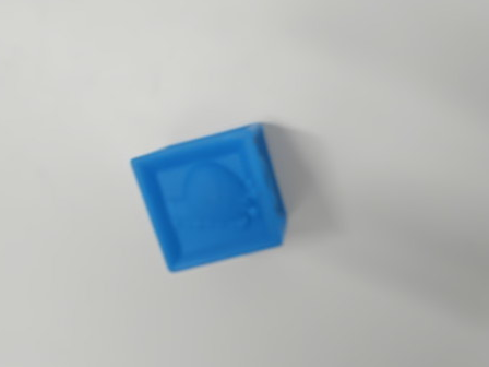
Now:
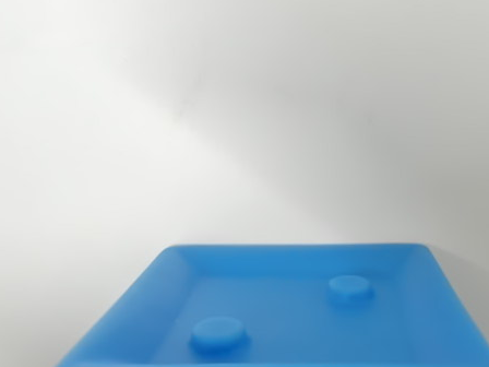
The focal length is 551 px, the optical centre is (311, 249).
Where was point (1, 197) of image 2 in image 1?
[98, 144]
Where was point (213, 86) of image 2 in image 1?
[165, 82]
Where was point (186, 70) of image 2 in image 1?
[153, 79]
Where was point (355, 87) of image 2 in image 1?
[215, 70]
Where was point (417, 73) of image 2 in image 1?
[235, 59]
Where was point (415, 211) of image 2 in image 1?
[251, 110]
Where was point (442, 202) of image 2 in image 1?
[260, 104]
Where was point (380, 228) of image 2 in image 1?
[241, 121]
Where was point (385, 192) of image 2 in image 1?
[238, 106]
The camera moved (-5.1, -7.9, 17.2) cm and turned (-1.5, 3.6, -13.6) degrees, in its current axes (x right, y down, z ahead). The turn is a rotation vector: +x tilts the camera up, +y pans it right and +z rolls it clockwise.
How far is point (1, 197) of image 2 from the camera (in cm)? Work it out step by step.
In image 1: (98, 144)
Lens distortion: small
Corrected for the turn = (98, 144) rotated by (1.5, -3.6, 13.6) degrees = (90, 73)
Parallax in y = 73 - 197 = -124 px
Pixels from centre = 73 - 249 = -176 px
Depth = (focal length * move down - pixels from centre * move ahead) / parallax = (551 * (-7.9) - (-176) * 17.2) / (-124) = (-4352.9 - (-3027.2)) / (-124) = -1325.7 / (-124) = 10.7 cm
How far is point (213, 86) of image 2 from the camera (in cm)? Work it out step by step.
In image 1: (165, 82)
Lens distortion: small
Corrected for the turn = (165, 82) rotated by (1.5, -3.6, 13.6) degrees = (173, 29)
Parallax in y = 29 - 86 = -57 px
Pixels from centre = 29 - 249 = -220 px
Depth = (focal length * move down - pixels from centre * move ahead) / parallax = (551 * (-7.9) - (-220) * 17.2) / (-57) = (-4352.9 - (-3784)) / (-57) = -568.9 / (-57) = 10.0 cm
